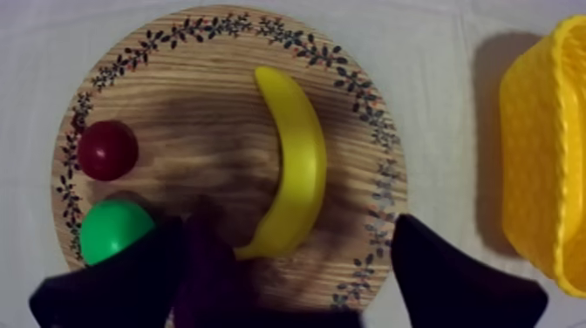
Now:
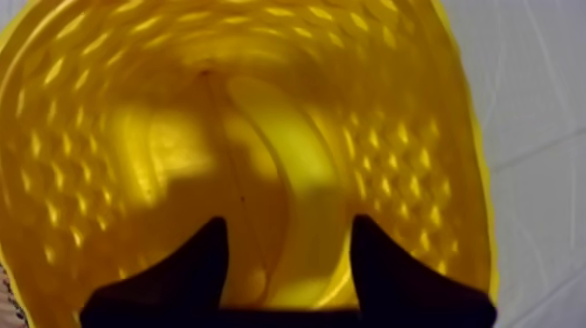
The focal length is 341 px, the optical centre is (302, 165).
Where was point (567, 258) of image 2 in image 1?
out of view
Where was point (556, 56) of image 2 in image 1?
out of view
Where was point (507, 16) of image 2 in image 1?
out of view
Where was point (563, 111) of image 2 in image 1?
out of view
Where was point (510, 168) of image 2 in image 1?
out of view
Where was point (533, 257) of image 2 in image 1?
out of view
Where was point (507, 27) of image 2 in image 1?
out of view
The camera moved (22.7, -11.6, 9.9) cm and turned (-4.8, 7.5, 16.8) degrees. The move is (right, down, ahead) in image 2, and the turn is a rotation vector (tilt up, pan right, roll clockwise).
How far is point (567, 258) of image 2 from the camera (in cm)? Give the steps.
Same point in image 1: out of view, so can't triangulate
Estimated depth ≈ 27.4 cm
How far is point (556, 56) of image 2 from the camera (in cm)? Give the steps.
Same point in image 1: out of view, so can't triangulate
Estimated depth ≈ 26.1 cm
